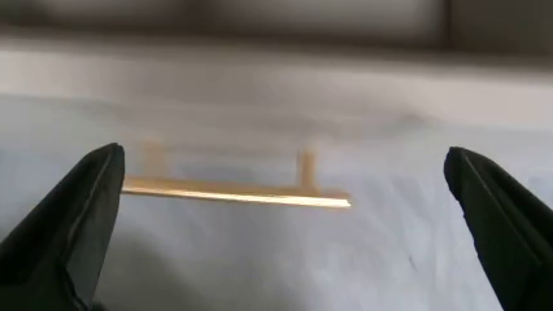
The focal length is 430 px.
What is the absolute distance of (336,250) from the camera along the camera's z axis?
2.126 ft

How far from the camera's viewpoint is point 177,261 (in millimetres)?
645

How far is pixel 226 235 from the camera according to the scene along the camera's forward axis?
64.8cm

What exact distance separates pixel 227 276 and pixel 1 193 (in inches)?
15.50

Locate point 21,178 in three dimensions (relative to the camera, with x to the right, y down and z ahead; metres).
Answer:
(-0.416, 0.037, 0.664)

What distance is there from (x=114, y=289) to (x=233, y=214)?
0.727ft

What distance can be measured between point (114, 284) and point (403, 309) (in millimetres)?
449

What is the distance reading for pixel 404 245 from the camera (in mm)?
650

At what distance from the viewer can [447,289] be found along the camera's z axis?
64.8 cm

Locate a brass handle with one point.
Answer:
[231, 193]

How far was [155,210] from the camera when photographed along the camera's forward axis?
0.66 meters

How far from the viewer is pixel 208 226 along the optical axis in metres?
0.65

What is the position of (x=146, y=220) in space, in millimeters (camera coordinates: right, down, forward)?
(-206, 104, 653)

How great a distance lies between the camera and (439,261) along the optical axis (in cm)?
65.0

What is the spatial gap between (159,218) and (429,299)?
0.43 meters
